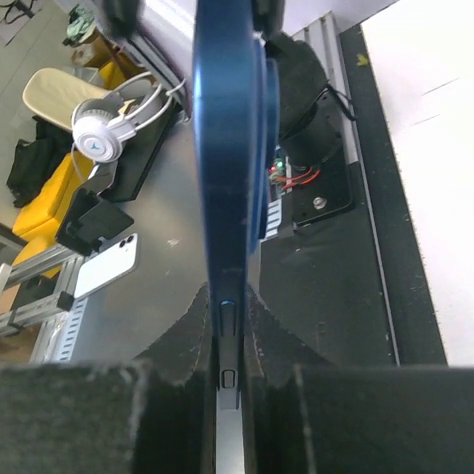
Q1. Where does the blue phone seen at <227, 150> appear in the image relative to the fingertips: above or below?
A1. Above

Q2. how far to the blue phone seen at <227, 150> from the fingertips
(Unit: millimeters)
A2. Roughly 94mm

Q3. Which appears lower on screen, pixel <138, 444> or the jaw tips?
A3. Pixel <138, 444>

